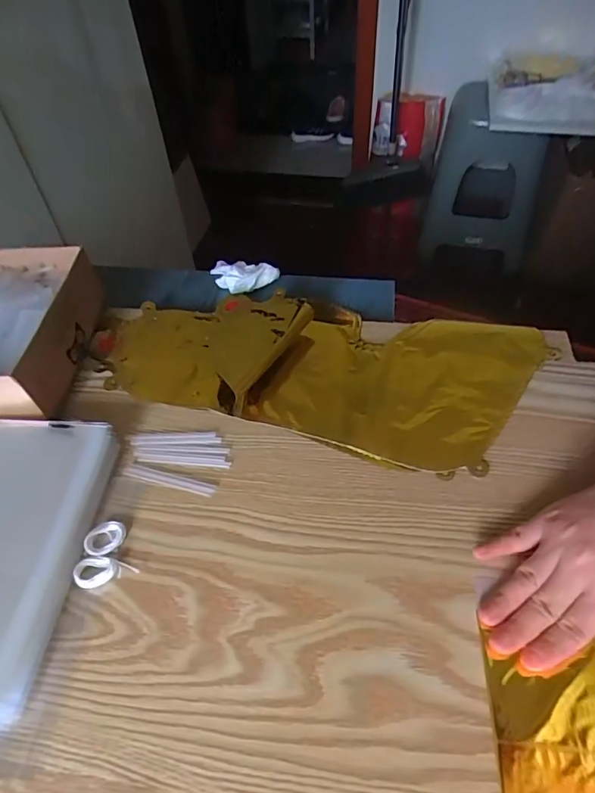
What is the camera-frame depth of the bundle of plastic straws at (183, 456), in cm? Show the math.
Opposite edges: (129, 445), (230, 466)
True span across the view: about 8.7 cm
Apparent span = sqrt((230 - 129)^2 + (466 - 445)^2) = 103 px
Focal length: about 480 px
Distance = focal length * true span / apparent span = 480 * 8.7 / 103 = 40.5 cm
